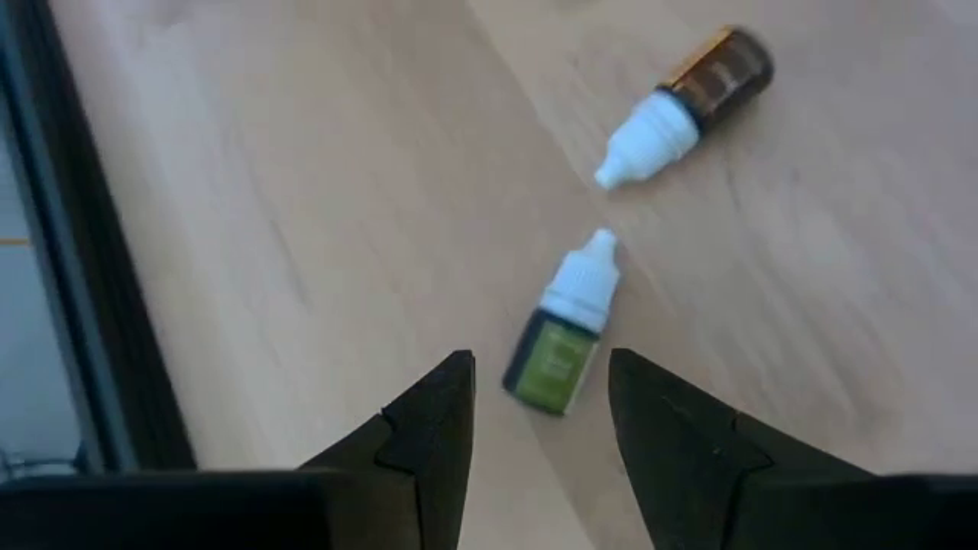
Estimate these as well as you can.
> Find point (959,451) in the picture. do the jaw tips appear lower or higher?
higher
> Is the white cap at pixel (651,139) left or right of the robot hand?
right
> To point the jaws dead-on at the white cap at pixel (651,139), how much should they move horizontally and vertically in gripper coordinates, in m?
0.030 m right, 0.046 m up
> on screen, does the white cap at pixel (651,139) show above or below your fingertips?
above
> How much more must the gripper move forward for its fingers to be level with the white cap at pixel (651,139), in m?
0.032 m
